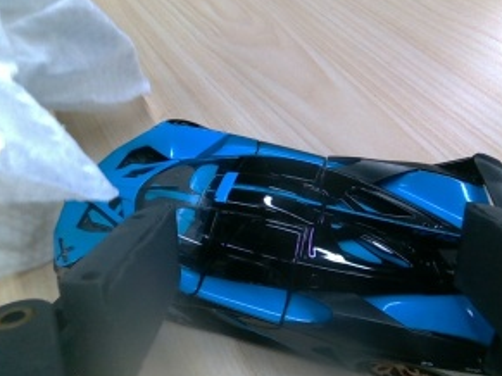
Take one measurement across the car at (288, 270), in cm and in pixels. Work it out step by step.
Physical size: about 6.0 cm
Edge pixels: (276, 342), (308, 153)
Size in the image = sqrt((308 - 276)^2 + (342 - 153)^2) = 192 px
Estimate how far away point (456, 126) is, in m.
0.18
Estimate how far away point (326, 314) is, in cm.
9.6
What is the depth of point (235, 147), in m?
0.13
